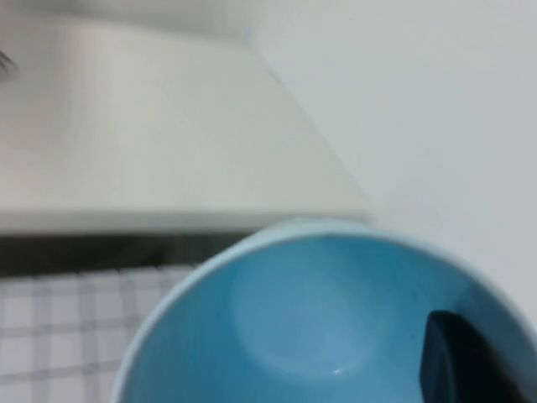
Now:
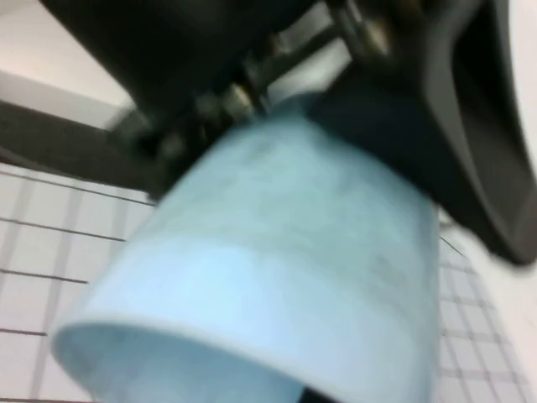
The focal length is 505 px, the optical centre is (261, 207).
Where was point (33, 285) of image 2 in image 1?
out of view
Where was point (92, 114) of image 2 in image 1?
out of view
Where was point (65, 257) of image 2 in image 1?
out of view
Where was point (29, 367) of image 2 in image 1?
out of view
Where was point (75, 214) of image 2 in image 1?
out of view
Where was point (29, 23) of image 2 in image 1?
out of view
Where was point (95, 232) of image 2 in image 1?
out of view
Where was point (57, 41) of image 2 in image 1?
out of view
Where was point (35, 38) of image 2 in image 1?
out of view
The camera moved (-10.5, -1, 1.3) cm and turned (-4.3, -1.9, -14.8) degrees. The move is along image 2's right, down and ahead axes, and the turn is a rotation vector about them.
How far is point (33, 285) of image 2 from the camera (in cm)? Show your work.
In image 1: out of view, so can't triangulate
Estimated depth ≈ 40.4 cm
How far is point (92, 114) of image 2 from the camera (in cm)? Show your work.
In image 1: out of view, so can't triangulate
Estimated depth ≈ 54.4 cm
